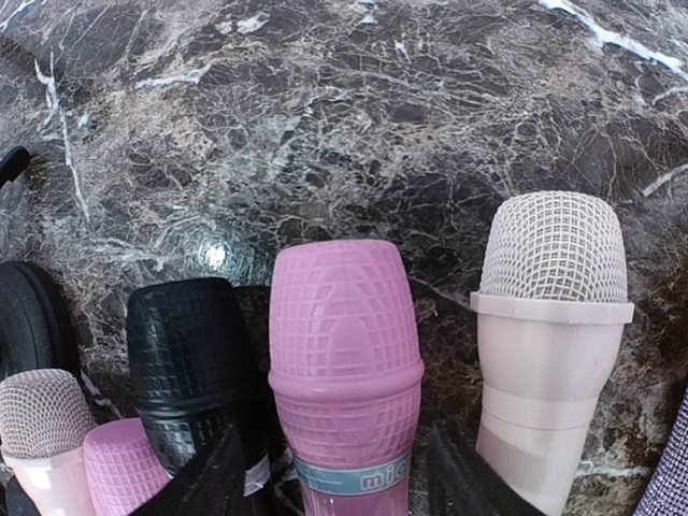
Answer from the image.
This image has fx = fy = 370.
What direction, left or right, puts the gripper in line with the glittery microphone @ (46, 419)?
left
